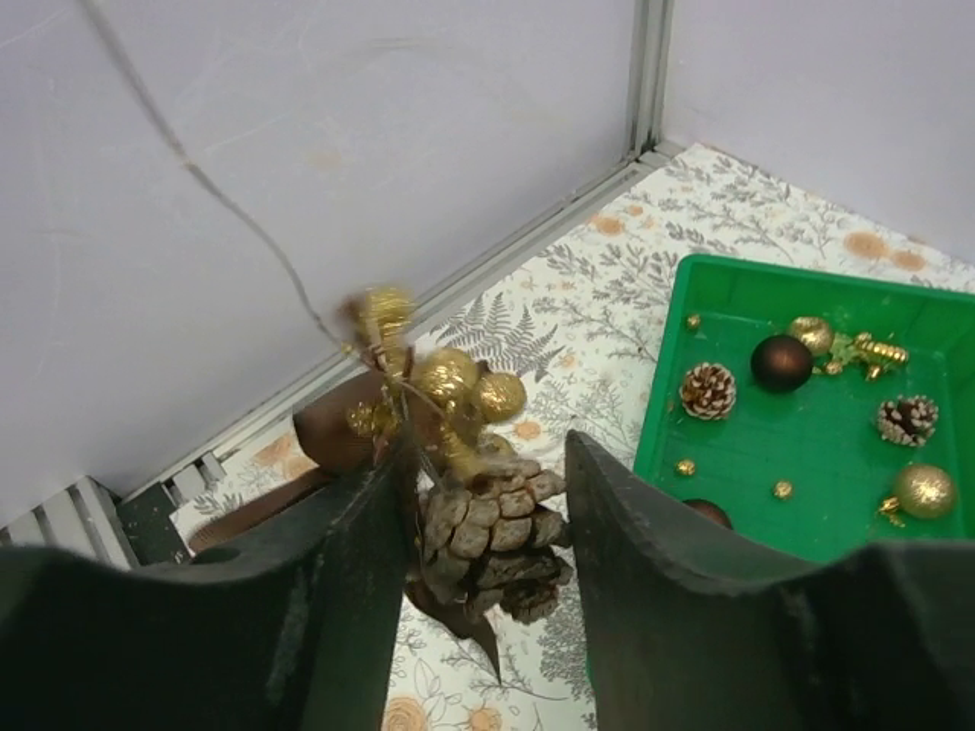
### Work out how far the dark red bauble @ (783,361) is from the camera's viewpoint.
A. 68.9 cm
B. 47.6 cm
B. 47.6 cm

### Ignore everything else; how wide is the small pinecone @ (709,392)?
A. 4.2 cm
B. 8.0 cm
A. 4.2 cm

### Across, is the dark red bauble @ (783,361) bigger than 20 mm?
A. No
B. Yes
B. Yes

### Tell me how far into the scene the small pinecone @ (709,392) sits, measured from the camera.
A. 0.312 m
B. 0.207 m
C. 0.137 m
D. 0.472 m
D. 0.472 m

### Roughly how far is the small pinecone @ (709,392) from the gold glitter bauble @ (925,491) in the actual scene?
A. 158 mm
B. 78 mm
A. 158 mm

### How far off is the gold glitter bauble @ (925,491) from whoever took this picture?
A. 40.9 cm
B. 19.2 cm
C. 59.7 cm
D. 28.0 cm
A. 40.9 cm

